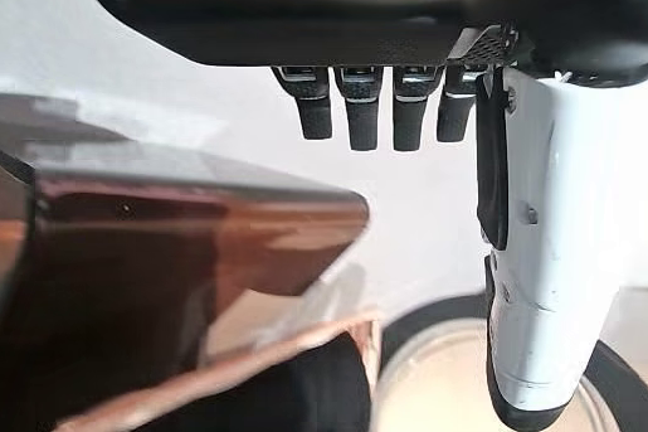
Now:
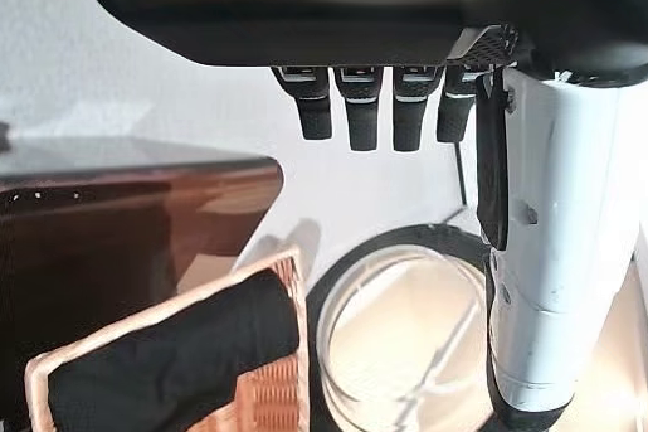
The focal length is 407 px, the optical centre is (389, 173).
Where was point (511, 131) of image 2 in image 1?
on the gripper
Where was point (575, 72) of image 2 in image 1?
on the gripper
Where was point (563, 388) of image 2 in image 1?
on the gripper
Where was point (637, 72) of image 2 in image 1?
on the gripper
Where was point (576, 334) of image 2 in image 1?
on the gripper
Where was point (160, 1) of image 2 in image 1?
on the gripper
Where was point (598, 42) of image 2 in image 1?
on the gripper
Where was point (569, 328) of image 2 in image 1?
on the gripper
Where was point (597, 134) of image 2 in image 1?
on the gripper
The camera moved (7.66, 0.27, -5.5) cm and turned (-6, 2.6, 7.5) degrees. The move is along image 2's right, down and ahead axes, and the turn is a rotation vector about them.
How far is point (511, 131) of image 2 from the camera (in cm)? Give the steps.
Same point in image 1: it moves with the camera, so can't triangulate
Depth by eye ≈ 7.0 cm
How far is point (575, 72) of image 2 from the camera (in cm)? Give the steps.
Same point in image 1: it moves with the camera, so can't triangulate
Depth by eye ≈ 6.3 cm
